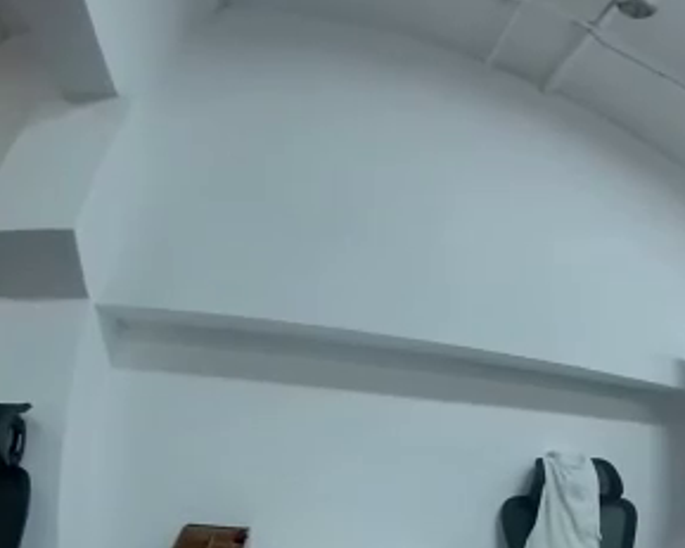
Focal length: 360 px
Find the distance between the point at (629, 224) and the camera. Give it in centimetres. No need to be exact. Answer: The camera is 152 centimetres from the point at (629, 224).
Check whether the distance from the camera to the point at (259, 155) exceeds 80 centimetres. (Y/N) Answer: Y
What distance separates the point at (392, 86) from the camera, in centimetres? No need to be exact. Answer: The camera is 163 centimetres from the point at (392, 86).
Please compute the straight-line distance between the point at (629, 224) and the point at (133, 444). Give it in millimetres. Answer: It comes to 2292 millimetres.
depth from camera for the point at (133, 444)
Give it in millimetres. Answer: 973 millimetres or so.
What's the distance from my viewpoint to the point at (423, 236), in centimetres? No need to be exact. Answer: Maybe 125 centimetres.
